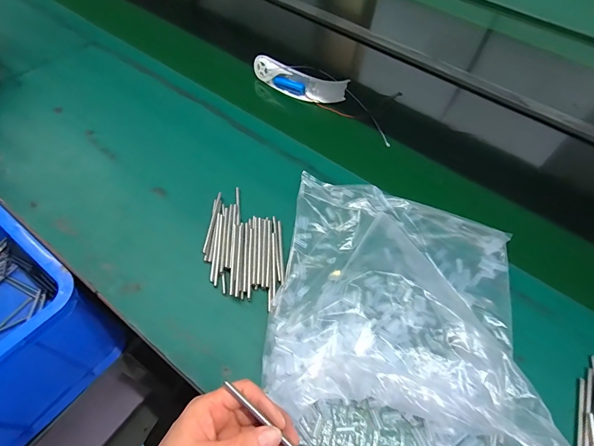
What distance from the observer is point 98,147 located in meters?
0.570

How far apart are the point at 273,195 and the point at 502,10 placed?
55.94 inches

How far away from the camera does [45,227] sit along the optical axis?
1.611 ft

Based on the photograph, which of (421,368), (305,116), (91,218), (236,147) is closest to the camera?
(421,368)

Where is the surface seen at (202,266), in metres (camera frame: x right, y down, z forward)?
(-0.128, 0.059, 0.464)

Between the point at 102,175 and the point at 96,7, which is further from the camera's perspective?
the point at 96,7

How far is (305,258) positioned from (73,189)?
1.220 ft

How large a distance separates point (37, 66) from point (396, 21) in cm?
160.6

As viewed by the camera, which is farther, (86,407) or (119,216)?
(86,407)

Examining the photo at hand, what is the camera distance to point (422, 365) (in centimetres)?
34.9

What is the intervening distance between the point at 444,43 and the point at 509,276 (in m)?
1.526

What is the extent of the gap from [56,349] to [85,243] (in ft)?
0.544

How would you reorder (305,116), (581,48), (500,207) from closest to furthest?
(305,116), (500,207), (581,48)

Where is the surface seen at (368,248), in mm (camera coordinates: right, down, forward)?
(103, 37, 495)

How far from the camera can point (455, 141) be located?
2.986 ft

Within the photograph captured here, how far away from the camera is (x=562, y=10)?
125.3 cm

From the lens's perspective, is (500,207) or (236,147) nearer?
(236,147)

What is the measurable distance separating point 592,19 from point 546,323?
1.334 m

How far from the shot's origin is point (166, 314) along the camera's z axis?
42.5 cm

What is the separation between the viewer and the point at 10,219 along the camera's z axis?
0.490 meters

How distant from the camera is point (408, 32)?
1.712m

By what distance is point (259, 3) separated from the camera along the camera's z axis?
92.00 inches

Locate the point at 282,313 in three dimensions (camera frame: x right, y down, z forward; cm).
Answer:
(-1.9, 11.2, 42.8)
